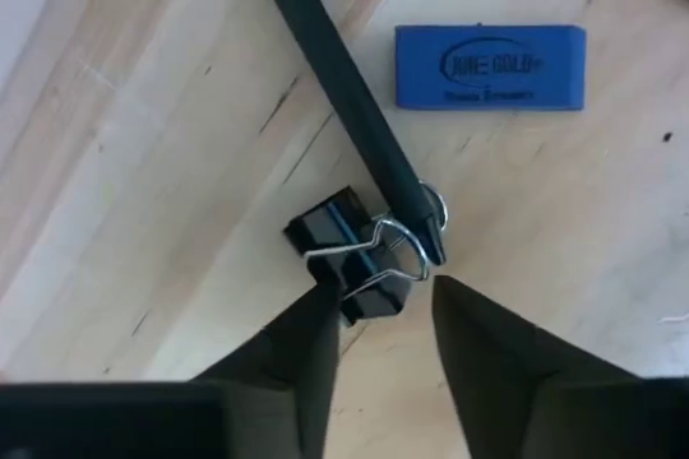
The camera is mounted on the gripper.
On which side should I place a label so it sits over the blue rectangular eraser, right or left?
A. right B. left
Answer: A.
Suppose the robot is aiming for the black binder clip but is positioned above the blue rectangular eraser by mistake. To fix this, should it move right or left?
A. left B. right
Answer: A.
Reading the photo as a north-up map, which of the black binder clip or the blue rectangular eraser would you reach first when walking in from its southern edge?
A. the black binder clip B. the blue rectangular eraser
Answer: A.
